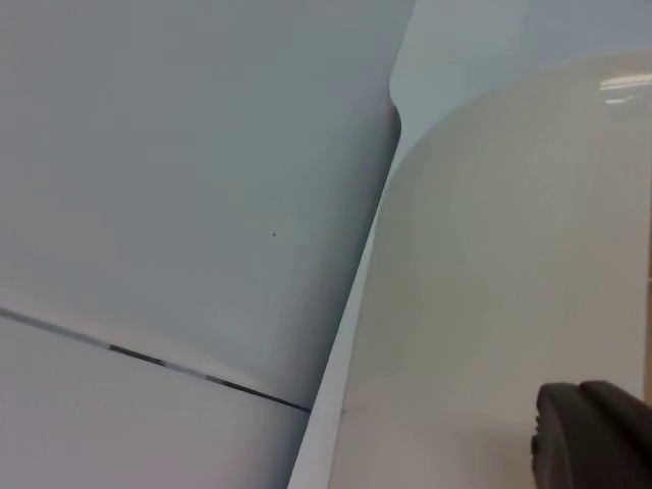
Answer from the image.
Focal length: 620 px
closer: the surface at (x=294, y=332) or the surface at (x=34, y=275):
surface at (x=34, y=275)
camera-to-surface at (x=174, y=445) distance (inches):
16
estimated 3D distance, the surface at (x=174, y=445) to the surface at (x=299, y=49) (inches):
11
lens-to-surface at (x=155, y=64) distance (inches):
13
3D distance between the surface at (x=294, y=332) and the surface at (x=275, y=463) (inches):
4
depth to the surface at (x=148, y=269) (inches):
14
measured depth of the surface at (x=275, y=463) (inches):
20
